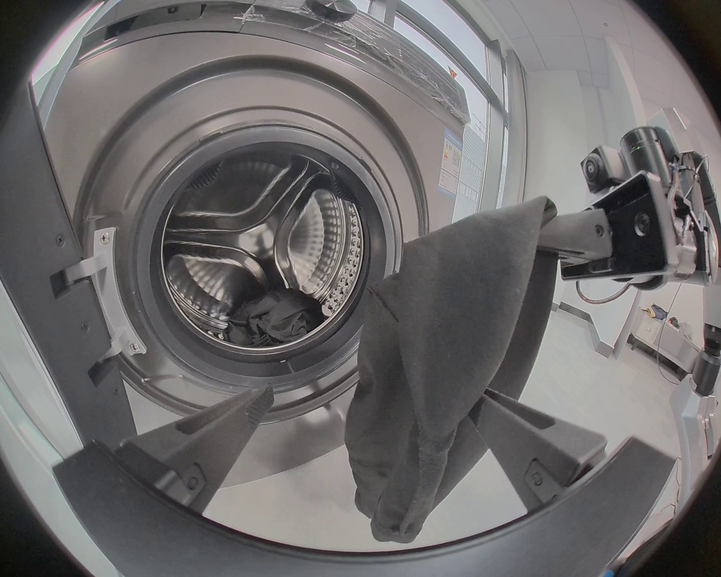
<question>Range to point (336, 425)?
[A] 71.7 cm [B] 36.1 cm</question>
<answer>[B]</answer>
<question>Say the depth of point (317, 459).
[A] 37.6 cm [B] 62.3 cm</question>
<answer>[A]</answer>
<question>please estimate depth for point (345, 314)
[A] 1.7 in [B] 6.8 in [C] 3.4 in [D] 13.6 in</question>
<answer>[D]</answer>
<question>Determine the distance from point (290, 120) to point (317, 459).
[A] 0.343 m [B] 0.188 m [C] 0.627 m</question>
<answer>[C]</answer>
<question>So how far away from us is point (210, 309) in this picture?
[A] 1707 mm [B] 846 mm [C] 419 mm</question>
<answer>[C]</answer>
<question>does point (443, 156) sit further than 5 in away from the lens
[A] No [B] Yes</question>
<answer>[B]</answer>
